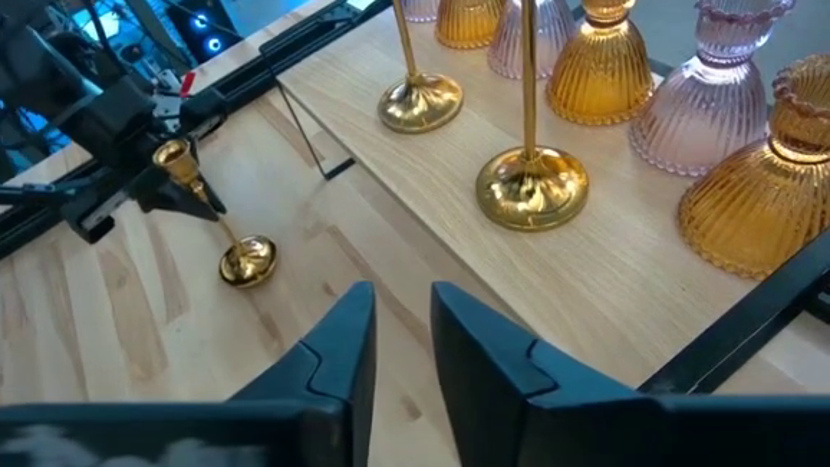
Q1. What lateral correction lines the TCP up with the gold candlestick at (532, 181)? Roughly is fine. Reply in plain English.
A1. The TCP must translate sideways to align with the gold candlestick at (532, 181), by 87 millimetres to the right.

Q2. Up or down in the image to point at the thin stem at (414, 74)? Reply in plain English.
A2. In the camera picture, the jaws need to travel toward the thin stem at (414, 74) by going up.

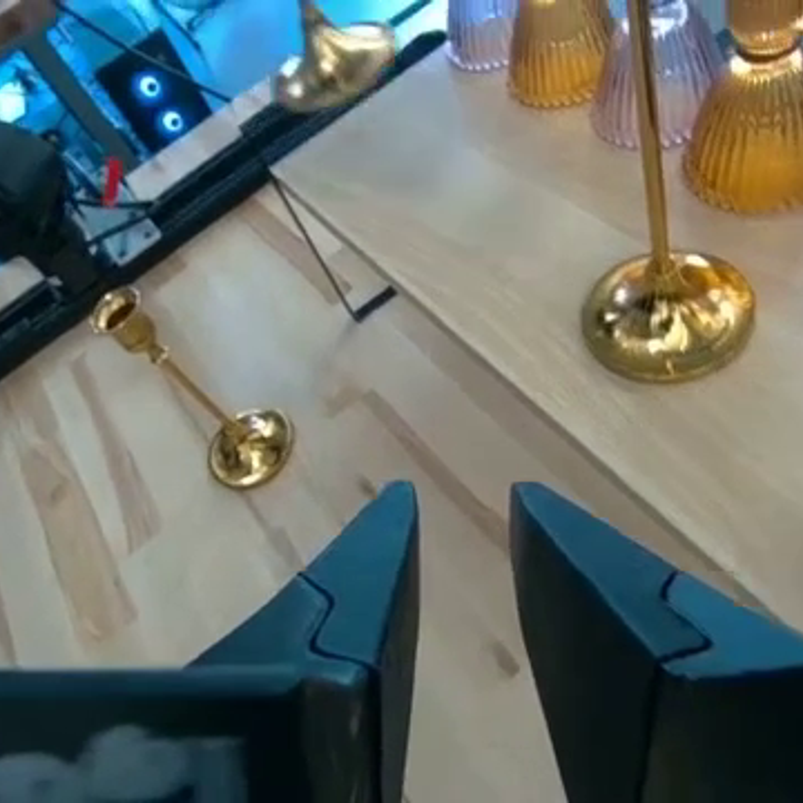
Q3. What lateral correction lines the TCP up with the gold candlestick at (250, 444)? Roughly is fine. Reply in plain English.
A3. The TCP must translate sideways to align with the gold candlestick at (250, 444), by 124 millimetres to the left.

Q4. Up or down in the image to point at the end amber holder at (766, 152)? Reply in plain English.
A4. In the camera picture, the jaws need to travel toward the end amber holder at (766, 152) by going up.

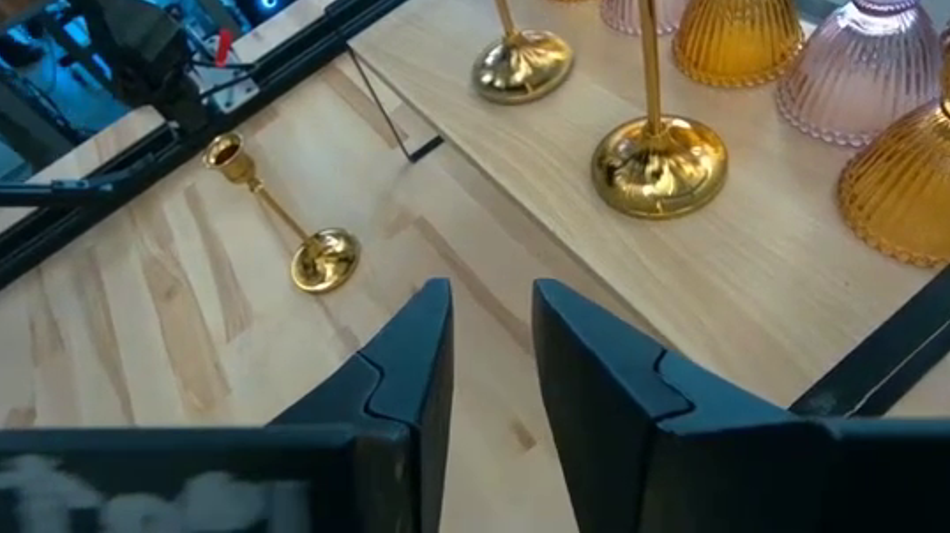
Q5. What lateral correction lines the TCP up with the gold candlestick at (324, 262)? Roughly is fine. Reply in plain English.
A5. The TCP must translate sideways to align with the gold candlestick at (324, 262), by 124 millimetres to the left.

